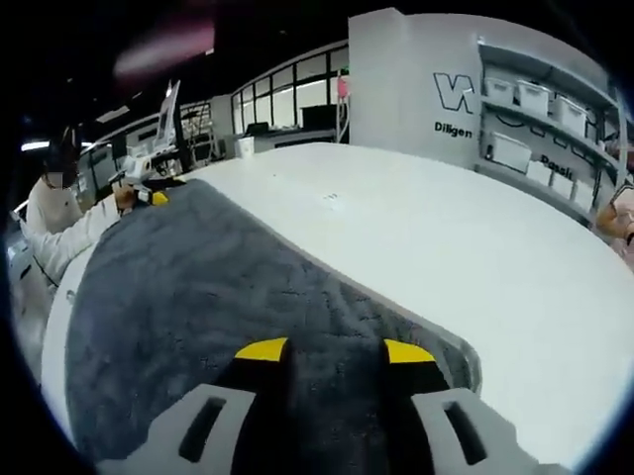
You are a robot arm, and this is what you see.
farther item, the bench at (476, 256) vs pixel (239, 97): pixel (239, 97)
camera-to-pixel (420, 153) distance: 2171 millimetres
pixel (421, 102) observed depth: 1838 millimetres
